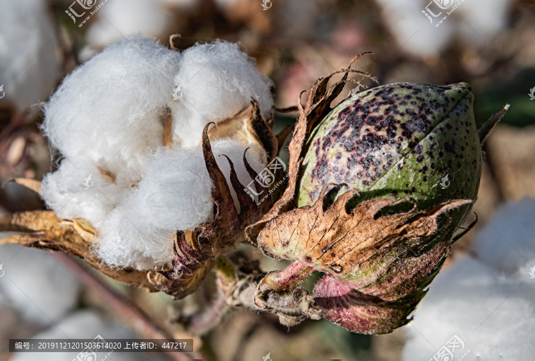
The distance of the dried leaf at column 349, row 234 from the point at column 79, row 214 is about 6.8 cm.
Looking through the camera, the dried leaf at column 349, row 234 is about 11.2 cm away.
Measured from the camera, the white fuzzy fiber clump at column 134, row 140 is 13.6 cm away.
